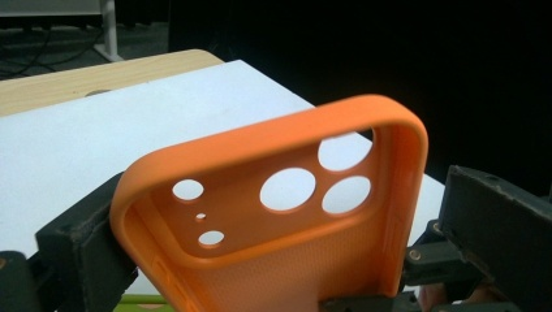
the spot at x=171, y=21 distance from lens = 138.1 centimetres
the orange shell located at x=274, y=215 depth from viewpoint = 7.8 centimetres
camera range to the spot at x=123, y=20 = 194.7 centimetres
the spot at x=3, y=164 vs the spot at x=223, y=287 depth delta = 15.2 centimetres
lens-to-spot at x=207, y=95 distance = 40.6 centimetres
